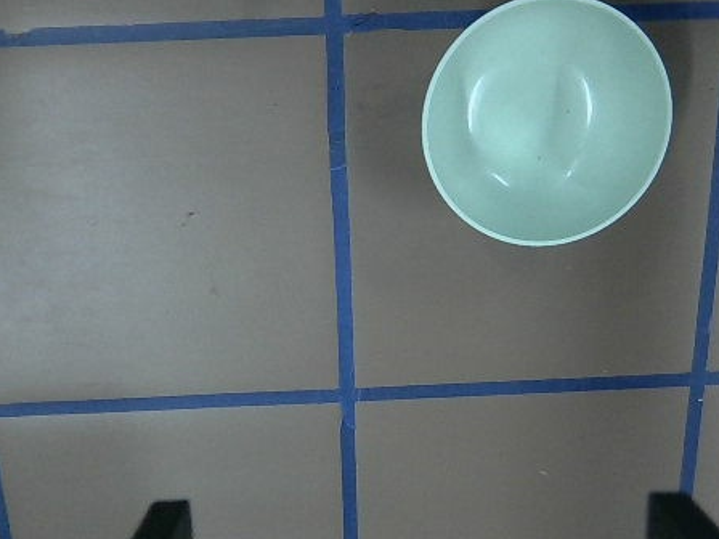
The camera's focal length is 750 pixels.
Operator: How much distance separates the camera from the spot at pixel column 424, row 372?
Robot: 504 mm
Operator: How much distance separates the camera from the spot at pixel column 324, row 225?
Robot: 470 mm
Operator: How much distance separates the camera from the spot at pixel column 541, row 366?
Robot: 505 mm
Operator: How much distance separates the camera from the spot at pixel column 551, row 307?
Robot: 493 mm
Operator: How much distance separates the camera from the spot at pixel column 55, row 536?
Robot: 536 mm
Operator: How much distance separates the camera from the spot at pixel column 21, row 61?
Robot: 433 mm
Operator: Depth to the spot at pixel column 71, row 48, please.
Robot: 432 mm
